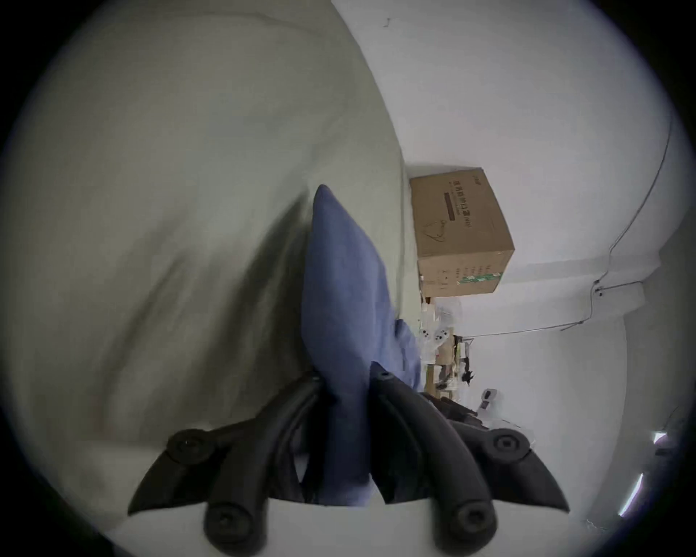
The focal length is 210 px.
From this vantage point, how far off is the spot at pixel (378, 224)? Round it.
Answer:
About 32 cm
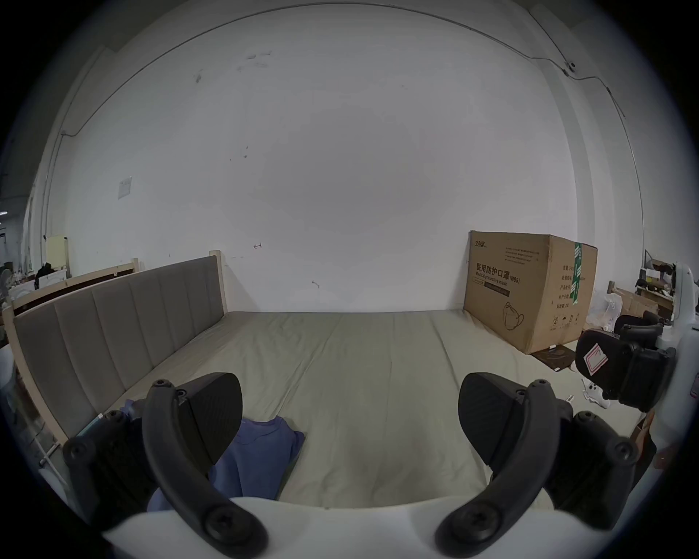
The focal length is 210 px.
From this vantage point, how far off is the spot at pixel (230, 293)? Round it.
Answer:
About 114 cm
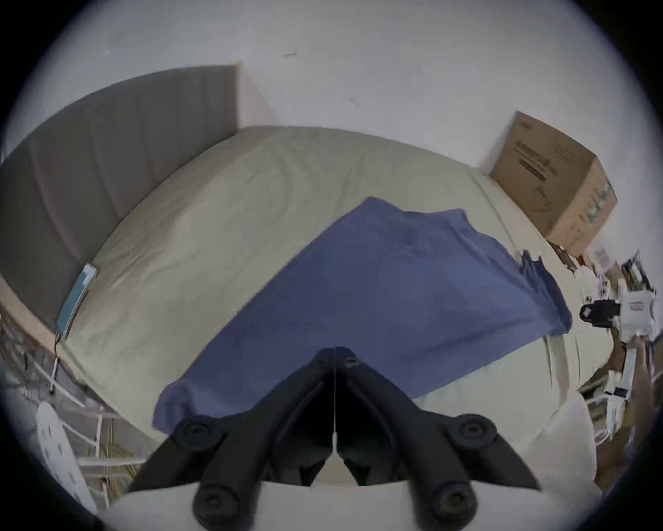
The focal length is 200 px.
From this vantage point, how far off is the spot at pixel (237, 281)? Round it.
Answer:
About 25 cm
